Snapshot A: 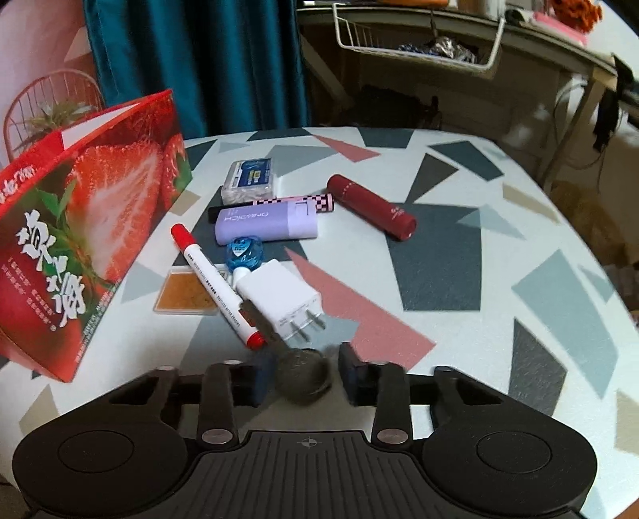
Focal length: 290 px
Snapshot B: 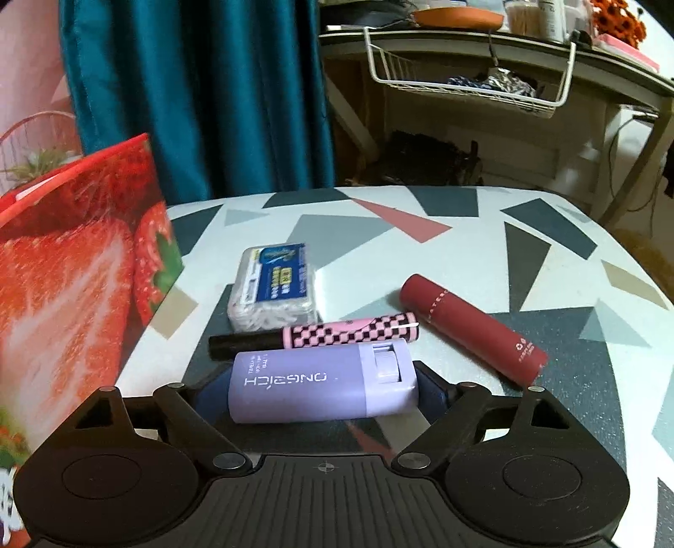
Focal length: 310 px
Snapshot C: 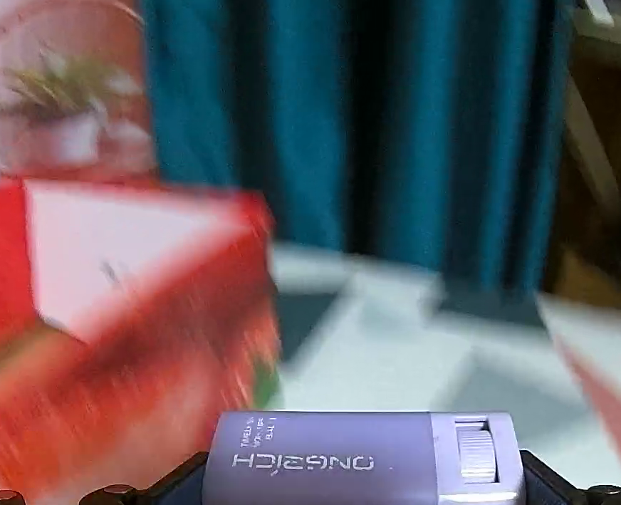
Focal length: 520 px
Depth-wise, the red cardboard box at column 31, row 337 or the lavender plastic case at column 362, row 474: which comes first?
The lavender plastic case.
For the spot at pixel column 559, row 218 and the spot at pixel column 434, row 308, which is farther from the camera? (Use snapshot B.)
The spot at pixel column 559, row 218.
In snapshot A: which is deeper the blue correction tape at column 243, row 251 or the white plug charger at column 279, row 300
The blue correction tape.
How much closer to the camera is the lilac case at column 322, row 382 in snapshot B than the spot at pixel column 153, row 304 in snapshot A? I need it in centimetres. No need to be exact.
11 centimeters.
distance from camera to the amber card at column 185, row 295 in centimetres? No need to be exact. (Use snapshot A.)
Roughly 23 centimeters.
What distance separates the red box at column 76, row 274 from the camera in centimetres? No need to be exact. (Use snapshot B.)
Roughly 14 centimeters.
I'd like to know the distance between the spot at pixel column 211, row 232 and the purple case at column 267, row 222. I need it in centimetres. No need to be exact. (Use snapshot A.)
Roughly 7 centimeters.
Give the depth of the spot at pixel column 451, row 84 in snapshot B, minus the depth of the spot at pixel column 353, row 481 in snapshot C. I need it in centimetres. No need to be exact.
26 centimeters.
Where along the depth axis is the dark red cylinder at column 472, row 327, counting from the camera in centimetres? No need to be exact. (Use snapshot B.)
Roughly 17 centimeters.
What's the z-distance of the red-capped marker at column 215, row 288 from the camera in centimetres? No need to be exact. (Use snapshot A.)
Roughly 21 centimeters.
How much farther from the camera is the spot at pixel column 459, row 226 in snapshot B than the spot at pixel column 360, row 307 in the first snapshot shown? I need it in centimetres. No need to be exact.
9 centimeters.
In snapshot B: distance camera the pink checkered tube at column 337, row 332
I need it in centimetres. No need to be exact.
Roughly 18 centimeters.
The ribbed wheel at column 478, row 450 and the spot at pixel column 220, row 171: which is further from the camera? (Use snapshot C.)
The spot at pixel column 220, row 171.
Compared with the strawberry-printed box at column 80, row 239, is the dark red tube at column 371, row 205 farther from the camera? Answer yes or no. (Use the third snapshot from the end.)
Yes.
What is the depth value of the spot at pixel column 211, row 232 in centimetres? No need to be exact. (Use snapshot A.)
Roughly 29 centimeters.
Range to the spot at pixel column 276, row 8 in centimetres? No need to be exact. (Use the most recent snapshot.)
Roughly 43 centimeters.
